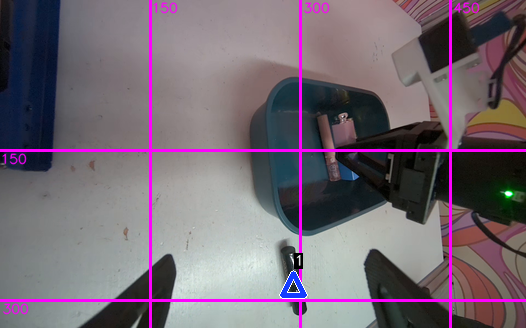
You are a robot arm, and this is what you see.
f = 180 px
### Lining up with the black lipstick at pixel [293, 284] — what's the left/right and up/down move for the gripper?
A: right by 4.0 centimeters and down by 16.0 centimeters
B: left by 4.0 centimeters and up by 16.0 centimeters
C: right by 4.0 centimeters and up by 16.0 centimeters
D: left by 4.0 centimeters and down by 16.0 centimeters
A

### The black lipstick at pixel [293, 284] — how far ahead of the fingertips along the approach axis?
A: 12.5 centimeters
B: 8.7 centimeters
B

